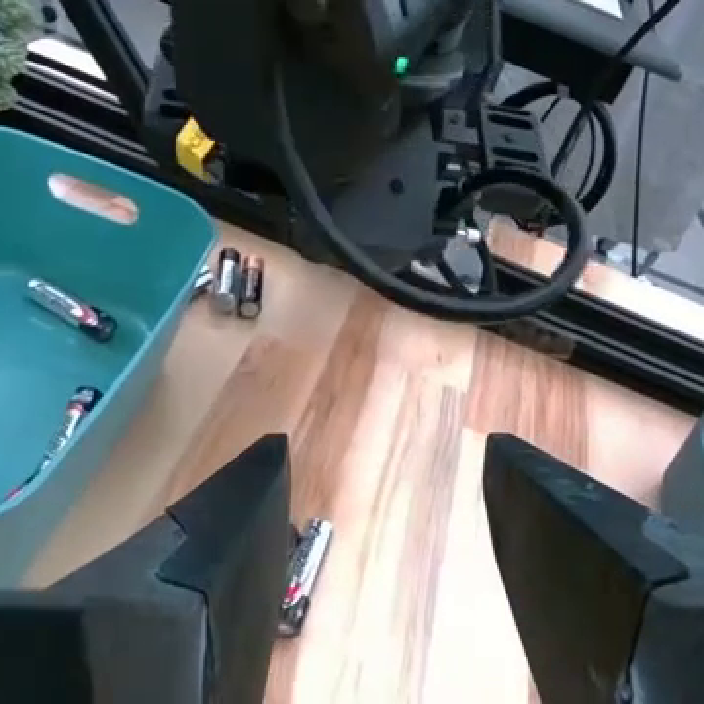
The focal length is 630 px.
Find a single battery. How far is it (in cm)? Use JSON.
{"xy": [306, 570], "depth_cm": 25.3}
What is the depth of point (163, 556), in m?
0.06
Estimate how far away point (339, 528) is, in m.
0.29
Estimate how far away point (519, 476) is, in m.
0.09
